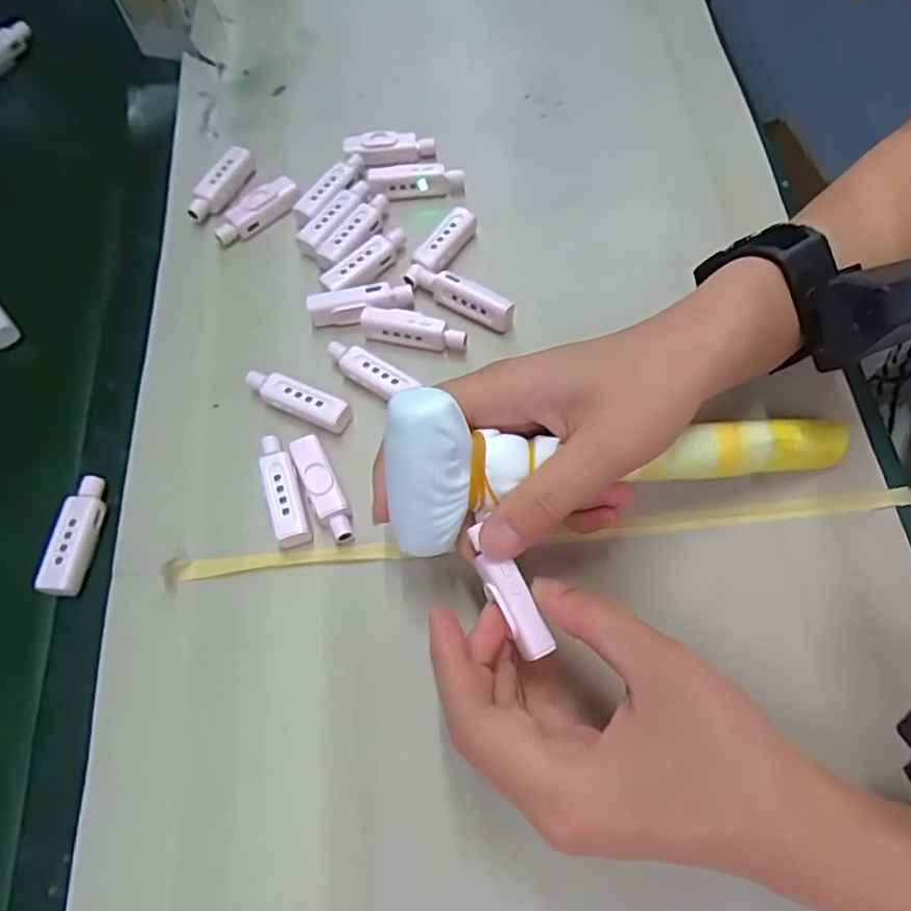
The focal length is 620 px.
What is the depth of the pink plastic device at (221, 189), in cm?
37.6
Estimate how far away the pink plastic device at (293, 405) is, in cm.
31.8
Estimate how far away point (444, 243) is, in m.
0.35
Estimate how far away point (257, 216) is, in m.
0.36
